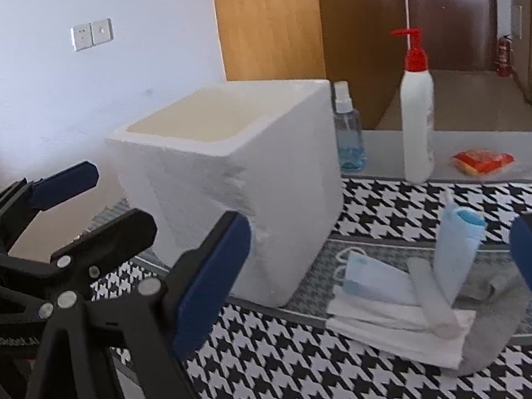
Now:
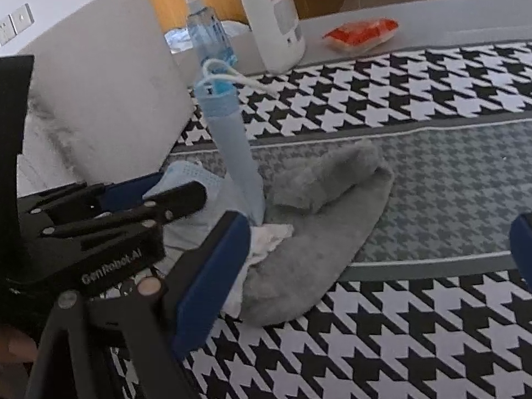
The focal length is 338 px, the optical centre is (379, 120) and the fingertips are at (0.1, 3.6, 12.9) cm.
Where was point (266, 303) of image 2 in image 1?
[470, 360]
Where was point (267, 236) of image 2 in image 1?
[465, 317]
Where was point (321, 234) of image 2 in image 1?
[495, 317]
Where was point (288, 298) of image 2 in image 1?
[480, 357]
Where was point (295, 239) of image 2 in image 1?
[481, 320]
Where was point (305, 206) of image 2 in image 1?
[483, 299]
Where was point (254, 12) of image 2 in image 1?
[410, 132]
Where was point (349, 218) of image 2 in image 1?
[509, 307]
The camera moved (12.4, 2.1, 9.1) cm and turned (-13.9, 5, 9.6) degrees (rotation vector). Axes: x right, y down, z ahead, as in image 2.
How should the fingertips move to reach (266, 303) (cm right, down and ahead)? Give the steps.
Same point in image 1: (470, 360)
Lens distortion: too large to triangulate
Estimated depth ≈ 13.8 cm
Right of the camera ≈ -5.4 cm
Down from the camera ≈ 8.7 cm
Offset = (right, down, depth) − fingertips = (-5.4, 8.7, 13.8) − (0.1, 3.6, 12.9) = (-5.5, 5.1, 0.9) cm
Between the fingers? no
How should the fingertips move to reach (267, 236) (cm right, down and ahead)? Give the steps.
Same point in image 1: (465, 317)
Lens distortion: too large to triangulate
Estimated depth ≈ 16.5 cm
Right of the camera ≈ -5.9 cm
Down from the camera ≈ 6.1 cm
Offset = (right, down, depth) − fingertips = (-5.9, 6.1, 16.5) − (0.1, 3.6, 12.9) = (-6.0, 2.5, 3.6) cm
Between the fingers? no
